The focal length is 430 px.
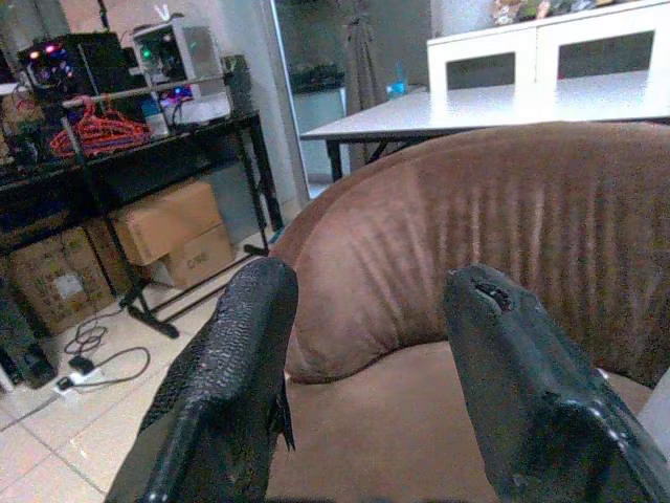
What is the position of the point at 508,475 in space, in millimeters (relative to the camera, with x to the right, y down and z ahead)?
(27, 36, 69)

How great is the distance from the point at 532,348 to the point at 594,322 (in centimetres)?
69.9

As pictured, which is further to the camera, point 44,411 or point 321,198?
point 44,411

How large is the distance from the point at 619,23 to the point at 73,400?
79.02 inches

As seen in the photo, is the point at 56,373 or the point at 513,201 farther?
the point at 56,373

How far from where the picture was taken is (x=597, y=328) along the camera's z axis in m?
0.655

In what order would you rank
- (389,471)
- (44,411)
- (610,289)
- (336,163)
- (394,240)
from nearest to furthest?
(389,471), (610,289), (394,240), (336,163), (44,411)

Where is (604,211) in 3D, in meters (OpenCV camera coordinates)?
(0.397, -0.061, 0.633)

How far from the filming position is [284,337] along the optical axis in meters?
0.079

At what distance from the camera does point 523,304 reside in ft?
0.232

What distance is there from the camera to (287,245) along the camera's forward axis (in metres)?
0.735

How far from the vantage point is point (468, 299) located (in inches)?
3.38

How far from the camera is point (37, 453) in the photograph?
1.222 m

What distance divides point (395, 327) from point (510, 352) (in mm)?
720

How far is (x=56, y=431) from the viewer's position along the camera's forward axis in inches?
50.66

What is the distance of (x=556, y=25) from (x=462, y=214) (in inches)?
34.54

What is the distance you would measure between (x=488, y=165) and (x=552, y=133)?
11.5 cm

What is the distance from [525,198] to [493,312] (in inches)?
27.18

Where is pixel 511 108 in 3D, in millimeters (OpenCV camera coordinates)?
(396, -331, 976)

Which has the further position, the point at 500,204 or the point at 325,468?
the point at 500,204

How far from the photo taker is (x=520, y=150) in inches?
28.26

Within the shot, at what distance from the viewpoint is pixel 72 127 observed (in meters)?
1.388

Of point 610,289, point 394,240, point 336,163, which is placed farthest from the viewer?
point 336,163
